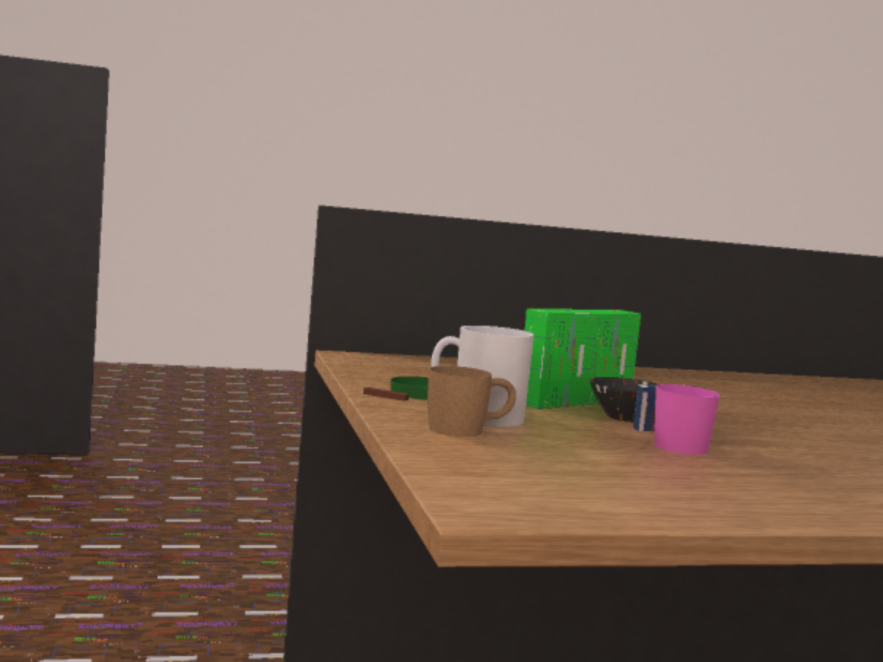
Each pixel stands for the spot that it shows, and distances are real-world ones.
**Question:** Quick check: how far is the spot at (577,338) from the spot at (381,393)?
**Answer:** 29.3 centimetres

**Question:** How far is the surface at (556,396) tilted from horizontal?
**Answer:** 90 deg

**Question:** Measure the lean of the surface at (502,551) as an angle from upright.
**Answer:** 0 deg

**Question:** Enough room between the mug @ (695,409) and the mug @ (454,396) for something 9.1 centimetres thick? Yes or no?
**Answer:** yes

